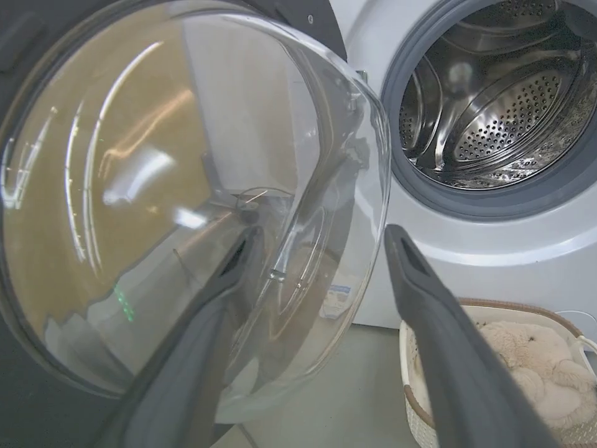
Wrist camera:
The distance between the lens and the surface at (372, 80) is 41.1 centimeters.
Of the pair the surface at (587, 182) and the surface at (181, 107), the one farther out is the surface at (587, 182).
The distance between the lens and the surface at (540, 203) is 43.1 centimeters.
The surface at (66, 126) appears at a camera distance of 16.0 centimeters.
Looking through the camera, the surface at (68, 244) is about 16.7 centimeters away.
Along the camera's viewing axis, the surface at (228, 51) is 18.4 centimeters out.
